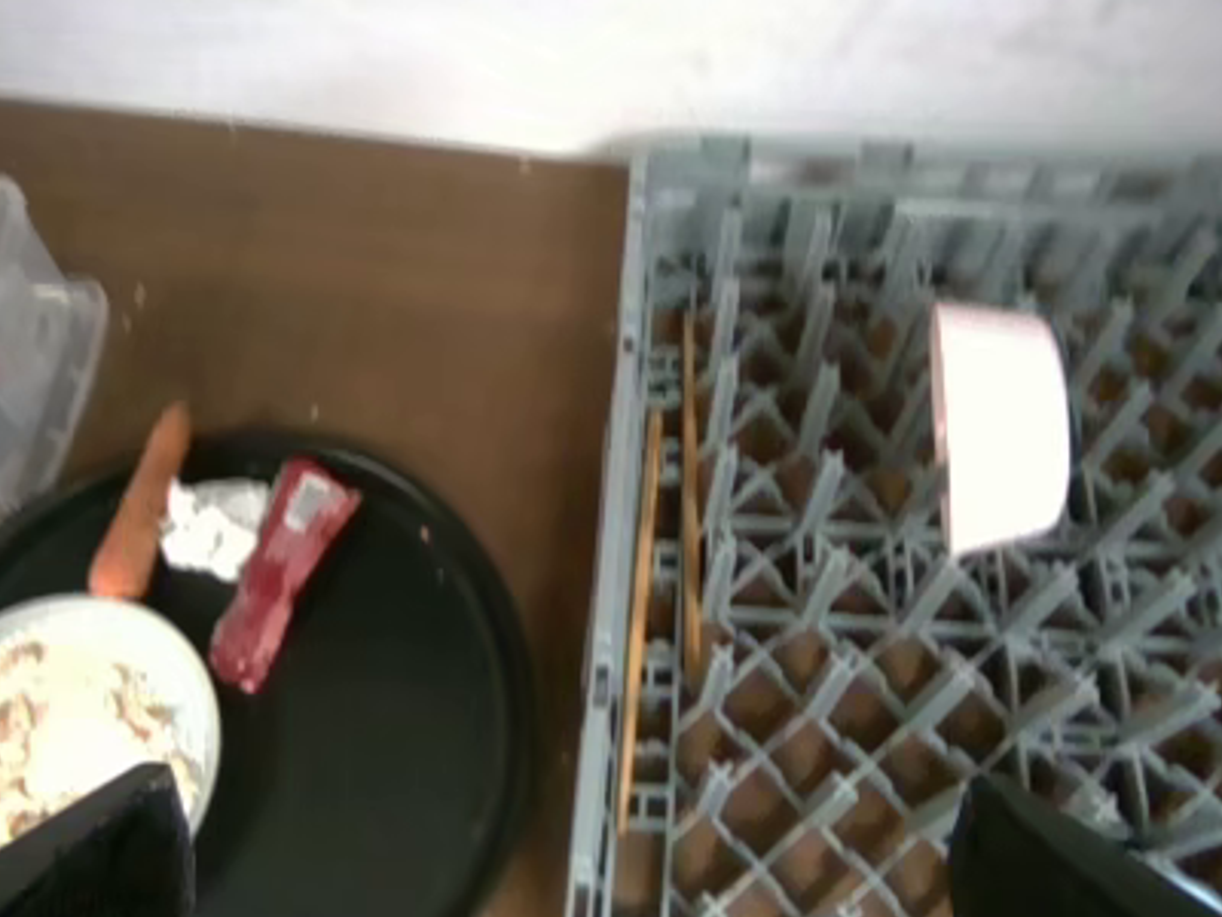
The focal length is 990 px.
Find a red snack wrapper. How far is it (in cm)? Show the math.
Pixel: (313, 502)
Edge pixels: (218, 677), (326, 475)
Span in pixels = √((326 - 218)² + (677 - 475)²) = 229 px
Physical span ≈ 12.9 cm
Distance = focal length × physical span / span in pixels = 990 × 12.9 / 229 = 55.8 cm
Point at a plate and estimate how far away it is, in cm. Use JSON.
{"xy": [117, 631], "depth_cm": 54.8}
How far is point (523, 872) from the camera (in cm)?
49.2
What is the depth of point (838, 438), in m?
0.599
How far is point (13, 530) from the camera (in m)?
0.583
